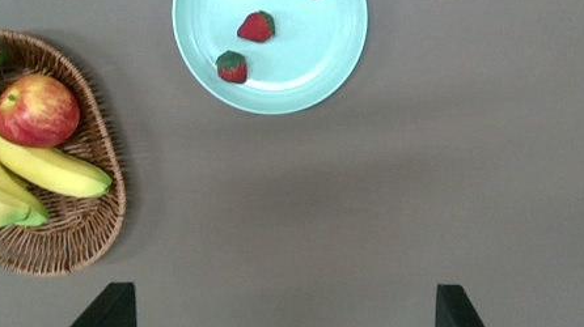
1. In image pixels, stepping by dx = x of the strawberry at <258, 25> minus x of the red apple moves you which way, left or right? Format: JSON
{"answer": "right"}
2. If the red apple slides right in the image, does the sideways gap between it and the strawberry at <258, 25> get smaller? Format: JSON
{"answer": "yes"}
